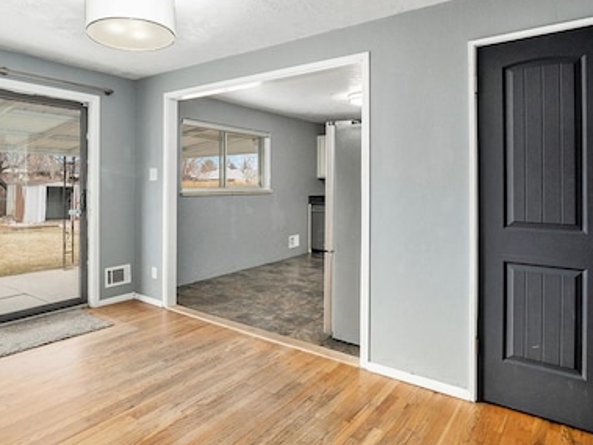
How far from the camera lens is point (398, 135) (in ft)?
9.53

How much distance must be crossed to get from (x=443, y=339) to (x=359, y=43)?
84.5 inches

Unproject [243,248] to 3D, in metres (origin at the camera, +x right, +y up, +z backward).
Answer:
(-0.86, -0.38, -6.27)

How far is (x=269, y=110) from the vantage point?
6.38 metres

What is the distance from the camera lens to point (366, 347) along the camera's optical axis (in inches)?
122

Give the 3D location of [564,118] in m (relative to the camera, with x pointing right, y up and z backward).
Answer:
(1.48, 0.60, -2.45)

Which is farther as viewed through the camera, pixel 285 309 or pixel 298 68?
pixel 285 309

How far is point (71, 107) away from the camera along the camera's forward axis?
3.87 m

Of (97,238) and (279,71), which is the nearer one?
(279,71)

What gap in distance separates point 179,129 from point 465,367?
3854mm

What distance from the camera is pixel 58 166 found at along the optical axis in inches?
152

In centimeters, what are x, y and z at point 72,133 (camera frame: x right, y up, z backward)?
(-241, 95, -398)

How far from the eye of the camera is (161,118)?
13.8 ft

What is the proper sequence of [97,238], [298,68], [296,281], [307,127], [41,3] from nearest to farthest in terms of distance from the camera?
[41,3] < [298,68] < [97,238] < [296,281] < [307,127]

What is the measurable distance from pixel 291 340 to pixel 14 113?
10.9 ft

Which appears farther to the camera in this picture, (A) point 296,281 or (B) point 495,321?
(A) point 296,281

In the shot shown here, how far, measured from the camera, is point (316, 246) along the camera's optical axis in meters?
7.97

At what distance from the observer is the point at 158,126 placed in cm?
424

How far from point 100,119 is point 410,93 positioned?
3168 millimetres

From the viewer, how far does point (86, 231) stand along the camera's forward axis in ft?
13.5

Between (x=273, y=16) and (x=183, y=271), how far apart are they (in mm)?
3558

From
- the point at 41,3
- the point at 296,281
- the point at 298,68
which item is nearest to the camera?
the point at 41,3

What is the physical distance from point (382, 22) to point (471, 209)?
144cm
